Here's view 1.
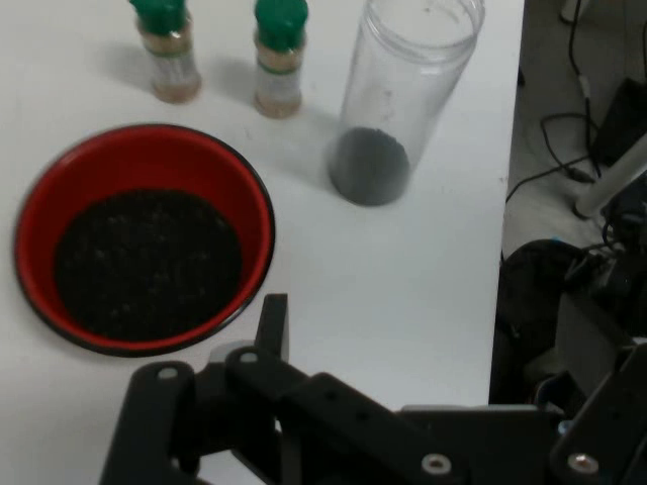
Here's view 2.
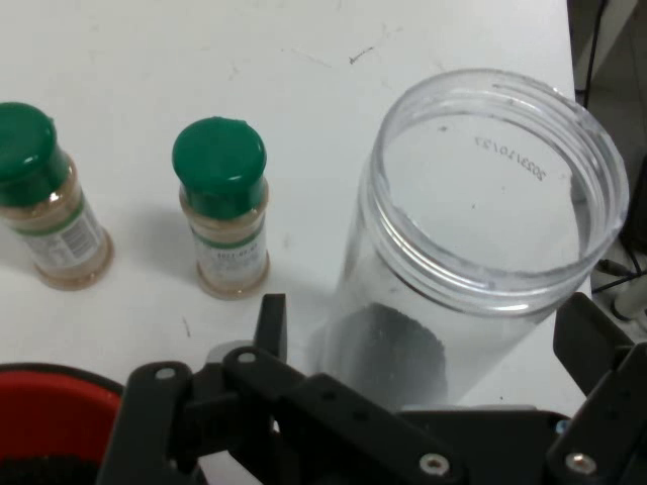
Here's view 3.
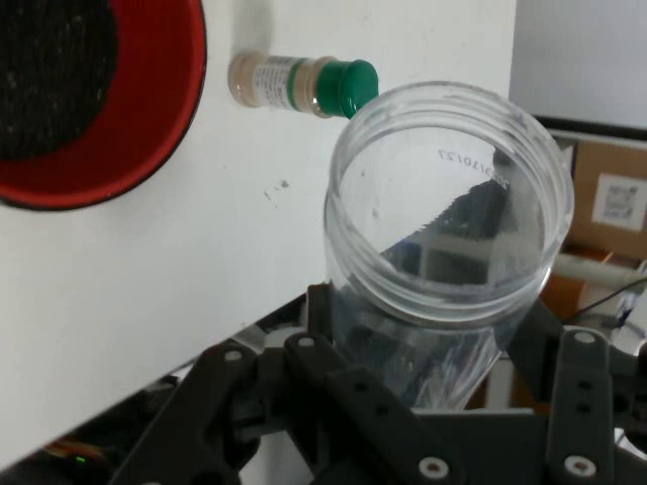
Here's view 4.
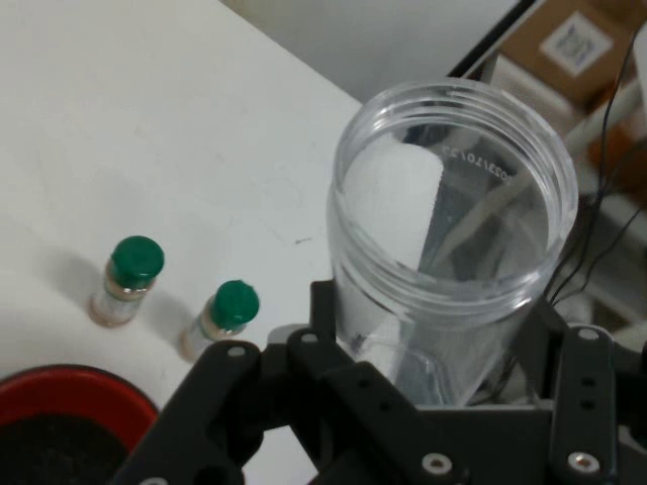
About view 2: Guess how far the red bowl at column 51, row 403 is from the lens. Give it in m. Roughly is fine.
0.24

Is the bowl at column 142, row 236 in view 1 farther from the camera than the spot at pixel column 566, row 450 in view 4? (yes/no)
Yes

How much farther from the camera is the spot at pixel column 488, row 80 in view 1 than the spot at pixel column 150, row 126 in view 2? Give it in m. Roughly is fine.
0.16

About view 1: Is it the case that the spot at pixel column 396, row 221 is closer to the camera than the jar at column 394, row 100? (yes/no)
No

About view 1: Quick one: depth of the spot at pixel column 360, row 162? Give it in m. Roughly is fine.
0.41

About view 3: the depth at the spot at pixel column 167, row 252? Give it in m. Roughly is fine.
0.41

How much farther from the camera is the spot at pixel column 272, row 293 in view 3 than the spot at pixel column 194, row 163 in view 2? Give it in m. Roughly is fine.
0.28

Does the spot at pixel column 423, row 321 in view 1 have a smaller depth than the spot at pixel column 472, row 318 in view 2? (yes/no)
No

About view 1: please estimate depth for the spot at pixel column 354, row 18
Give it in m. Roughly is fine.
0.54

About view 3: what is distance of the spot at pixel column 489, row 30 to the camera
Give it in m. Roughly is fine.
0.68

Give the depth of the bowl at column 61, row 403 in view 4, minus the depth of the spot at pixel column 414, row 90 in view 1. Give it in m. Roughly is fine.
0.12

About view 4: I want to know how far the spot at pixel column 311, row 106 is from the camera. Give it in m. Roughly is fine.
0.78

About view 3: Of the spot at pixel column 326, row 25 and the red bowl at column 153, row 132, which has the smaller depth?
red bowl at column 153, row 132

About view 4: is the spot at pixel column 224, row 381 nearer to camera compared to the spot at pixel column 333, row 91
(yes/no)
Yes

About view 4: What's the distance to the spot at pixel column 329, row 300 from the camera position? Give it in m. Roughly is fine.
0.18

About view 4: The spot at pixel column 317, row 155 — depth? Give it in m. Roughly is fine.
0.74

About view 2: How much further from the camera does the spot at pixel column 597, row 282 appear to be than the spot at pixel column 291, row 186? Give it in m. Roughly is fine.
0.61

